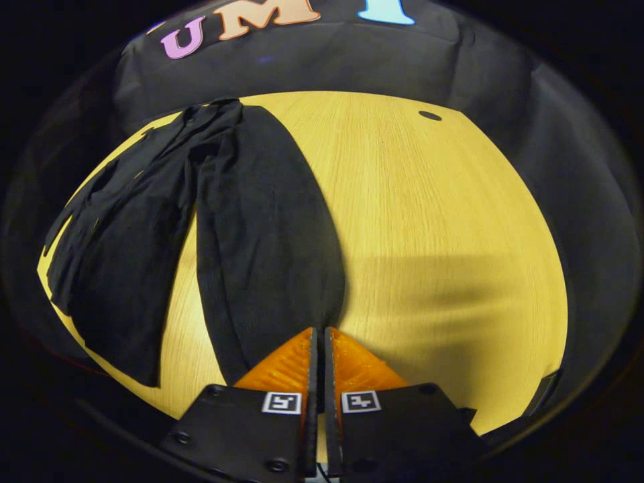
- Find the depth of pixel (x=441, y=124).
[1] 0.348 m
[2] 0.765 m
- [1] 0.348 m
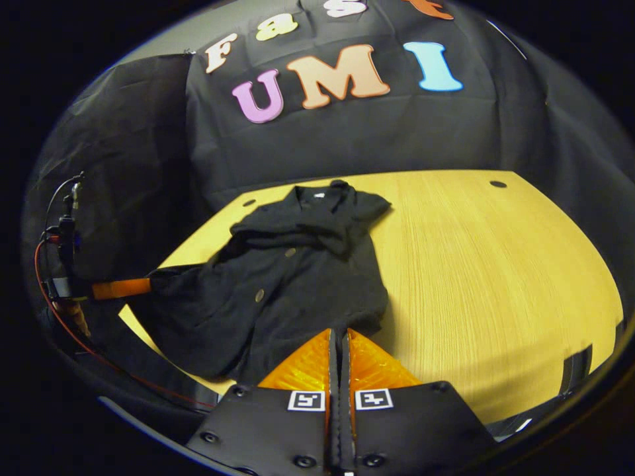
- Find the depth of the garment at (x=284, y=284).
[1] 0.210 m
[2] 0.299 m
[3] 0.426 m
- [2] 0.299 m
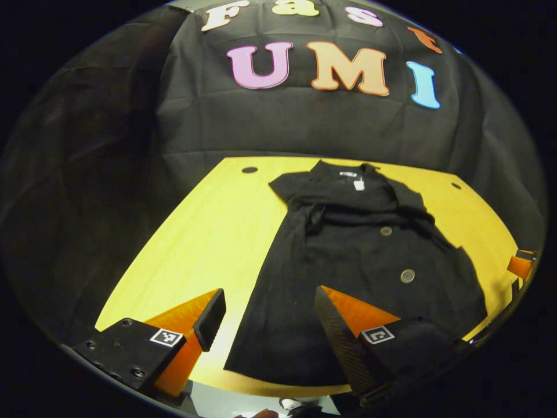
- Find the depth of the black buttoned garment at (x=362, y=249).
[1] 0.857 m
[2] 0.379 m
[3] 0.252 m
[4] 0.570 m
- [3] 0.252 m
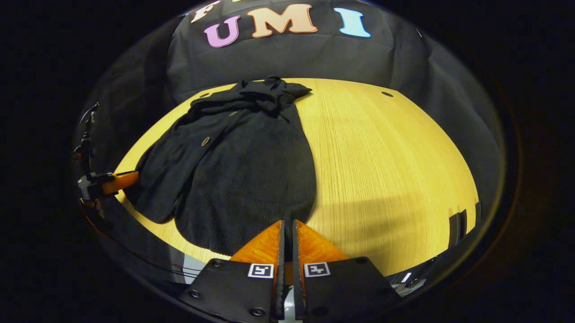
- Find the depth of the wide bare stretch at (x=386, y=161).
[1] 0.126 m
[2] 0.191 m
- [2] 0.191 m
